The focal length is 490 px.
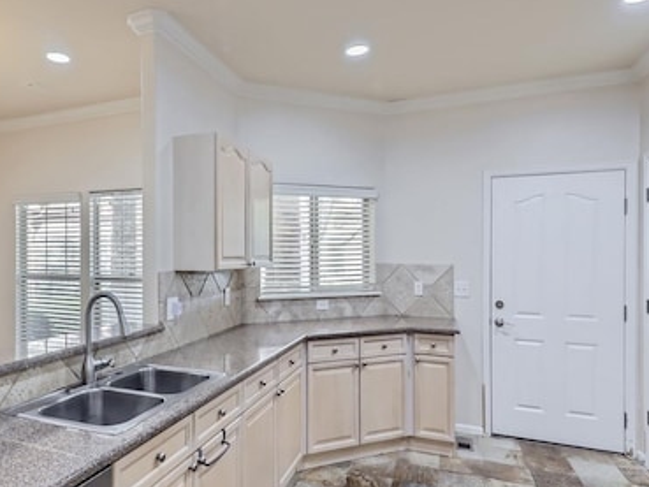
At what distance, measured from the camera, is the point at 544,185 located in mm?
4088

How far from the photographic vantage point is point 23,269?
14.5ft

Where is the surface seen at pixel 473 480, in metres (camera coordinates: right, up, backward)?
(0.92, -1.53, -3.38)

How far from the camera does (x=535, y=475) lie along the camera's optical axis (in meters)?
3.50

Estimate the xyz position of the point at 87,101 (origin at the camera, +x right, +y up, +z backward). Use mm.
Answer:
(-2183, 1309, -4147)

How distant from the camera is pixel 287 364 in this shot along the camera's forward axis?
300cm

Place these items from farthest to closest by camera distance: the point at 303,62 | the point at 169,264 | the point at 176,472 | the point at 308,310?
the point at 308,310, the point at 303,62, the point at 169,264, the point at 176,472

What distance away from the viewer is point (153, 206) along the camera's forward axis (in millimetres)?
2658

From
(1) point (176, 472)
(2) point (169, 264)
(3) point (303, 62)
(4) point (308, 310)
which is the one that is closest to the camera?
(1) point (176, 472)

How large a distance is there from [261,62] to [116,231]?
202 cm

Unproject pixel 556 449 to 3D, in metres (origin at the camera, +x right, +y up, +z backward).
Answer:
(1.65, -1.52, -3.98)

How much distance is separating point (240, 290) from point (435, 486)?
74.2 inches

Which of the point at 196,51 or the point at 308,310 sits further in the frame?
the point at 308,310

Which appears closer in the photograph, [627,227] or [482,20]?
[482,20]

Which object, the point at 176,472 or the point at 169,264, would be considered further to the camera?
the point at 169,264

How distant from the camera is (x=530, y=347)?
4.10 meters

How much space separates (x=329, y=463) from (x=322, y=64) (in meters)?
2.81

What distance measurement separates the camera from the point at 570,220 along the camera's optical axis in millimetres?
4033

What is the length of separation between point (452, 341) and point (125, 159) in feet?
10.2

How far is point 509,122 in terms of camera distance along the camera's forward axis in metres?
4.16

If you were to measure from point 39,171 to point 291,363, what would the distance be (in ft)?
10.8

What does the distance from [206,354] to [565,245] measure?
284 cm

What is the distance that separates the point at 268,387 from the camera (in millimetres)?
2654
